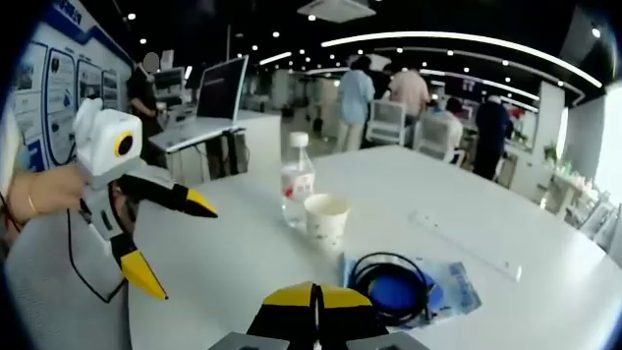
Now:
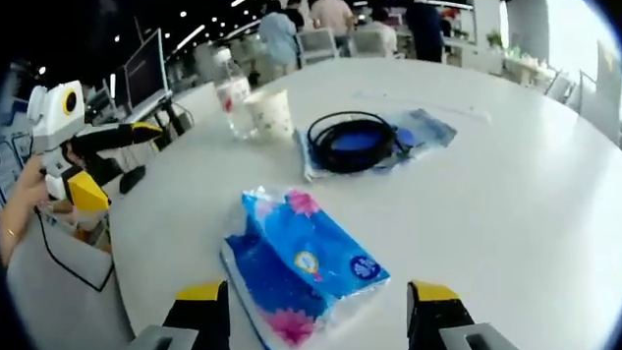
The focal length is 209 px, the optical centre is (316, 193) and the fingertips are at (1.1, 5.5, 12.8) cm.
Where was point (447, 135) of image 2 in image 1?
[472, 303]
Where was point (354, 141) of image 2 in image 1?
[390, 291]
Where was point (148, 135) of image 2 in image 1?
[201, 211]
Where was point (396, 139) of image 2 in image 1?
[427, 305]
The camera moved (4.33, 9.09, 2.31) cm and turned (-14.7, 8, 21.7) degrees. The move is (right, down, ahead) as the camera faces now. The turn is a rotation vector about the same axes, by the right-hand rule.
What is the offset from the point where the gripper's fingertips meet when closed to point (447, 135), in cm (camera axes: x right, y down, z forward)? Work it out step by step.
Same point in image 1: (472, 303)
Lens distortion: too large to triangulate
Depth: about 23.1 cm
Right of the camera: about 17.5 cm
Down from the camera: about -7.8 cm
From the fingertips = (right, down, depth) - fingertips = (17.5, -7.8, 23.1) - (1.1, 5.5, 12.8) = (16.4, -13.3, 10.3) cm
Is that point where the fingertips would close? no
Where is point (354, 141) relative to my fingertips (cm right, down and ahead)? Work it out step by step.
Same point in image 1: (390, 291)
Lens distortion: too large to triangulate
Depth: about 26.0 cm
Right of the camera: about 4.8 cm
Down from the camera: about -6.8 cm
From the fingertips = (right, down, depth) - fingertips = (4.8, -6.8, 26.0) - (1.1, 5.5, 12.8) = (3.7, -12.3, 13.2) cm
Is that point where the fingertips would close? no
